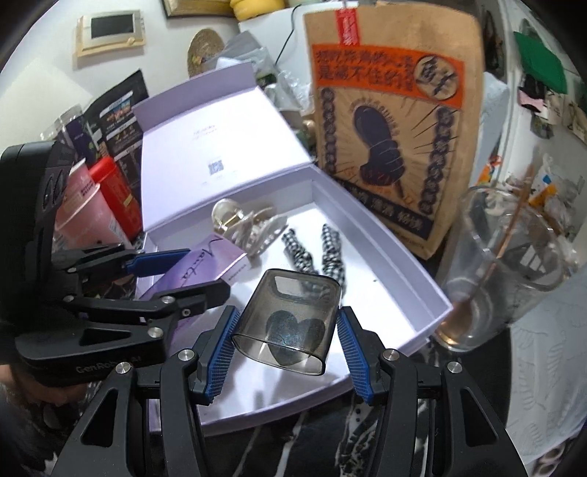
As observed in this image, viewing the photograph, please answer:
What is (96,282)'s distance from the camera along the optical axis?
0.387 ft

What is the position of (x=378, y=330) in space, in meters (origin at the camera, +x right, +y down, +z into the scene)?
(0.074, 0.066, 0.168)

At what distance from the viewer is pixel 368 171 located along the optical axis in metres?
0.202

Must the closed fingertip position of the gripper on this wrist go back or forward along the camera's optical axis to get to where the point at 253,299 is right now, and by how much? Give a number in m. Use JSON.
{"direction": "back", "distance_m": 0.023}

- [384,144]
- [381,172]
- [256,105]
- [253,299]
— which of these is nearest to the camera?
[253,299]

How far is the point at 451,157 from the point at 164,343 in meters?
0.214

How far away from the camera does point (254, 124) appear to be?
0.284 metres

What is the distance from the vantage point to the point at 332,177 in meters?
0.245

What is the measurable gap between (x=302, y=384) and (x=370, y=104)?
235 millimetres

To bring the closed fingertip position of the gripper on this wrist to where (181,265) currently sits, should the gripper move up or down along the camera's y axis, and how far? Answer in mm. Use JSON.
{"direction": "up", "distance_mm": 25}

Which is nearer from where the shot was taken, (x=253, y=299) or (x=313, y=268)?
(x=253, y=299)

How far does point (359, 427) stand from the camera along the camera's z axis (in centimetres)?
12.1

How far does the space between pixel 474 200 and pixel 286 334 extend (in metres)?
0.144

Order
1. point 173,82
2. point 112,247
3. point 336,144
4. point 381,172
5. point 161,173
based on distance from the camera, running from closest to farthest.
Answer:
point 112,247 < point 381,172 < point 336,144 < point 161,173 < point 173,82

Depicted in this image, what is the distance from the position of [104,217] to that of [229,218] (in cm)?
17.3

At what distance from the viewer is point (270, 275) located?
4.54 inches

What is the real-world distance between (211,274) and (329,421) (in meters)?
0.138

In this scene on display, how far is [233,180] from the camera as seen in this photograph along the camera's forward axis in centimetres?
25.2

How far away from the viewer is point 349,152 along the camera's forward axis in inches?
8.15

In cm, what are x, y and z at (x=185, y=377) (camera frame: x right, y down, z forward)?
(-3.6, 4.4, 6.3)

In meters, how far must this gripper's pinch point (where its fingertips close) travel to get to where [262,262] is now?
0.118

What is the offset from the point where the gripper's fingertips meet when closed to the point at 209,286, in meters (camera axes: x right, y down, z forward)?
(-0.051, -0.014, 0.005)

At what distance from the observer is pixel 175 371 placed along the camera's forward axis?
64 mm

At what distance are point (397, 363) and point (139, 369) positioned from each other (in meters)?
0.099

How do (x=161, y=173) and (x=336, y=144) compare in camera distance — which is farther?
(x=161, y=173)

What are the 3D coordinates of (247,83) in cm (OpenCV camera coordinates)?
(-7.4, -29.6, 31.6)
